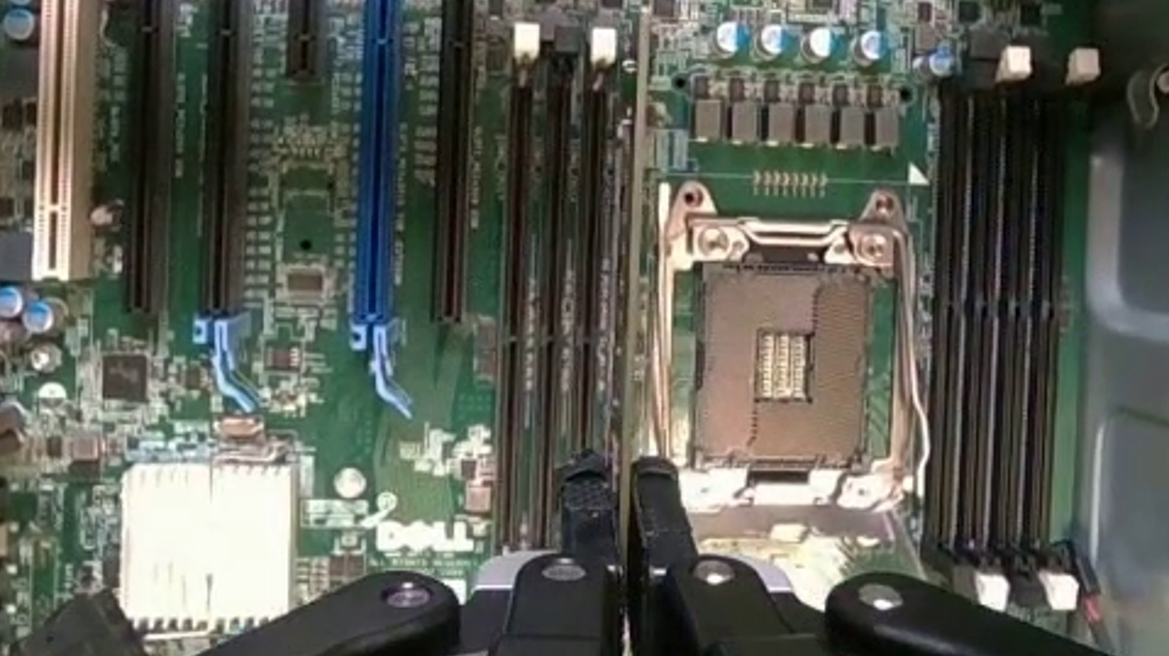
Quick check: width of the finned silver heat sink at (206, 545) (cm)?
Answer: 4.4
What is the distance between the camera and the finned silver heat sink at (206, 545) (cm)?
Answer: 25.4
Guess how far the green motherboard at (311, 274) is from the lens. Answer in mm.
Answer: 265
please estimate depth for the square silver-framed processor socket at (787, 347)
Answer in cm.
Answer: 27.3
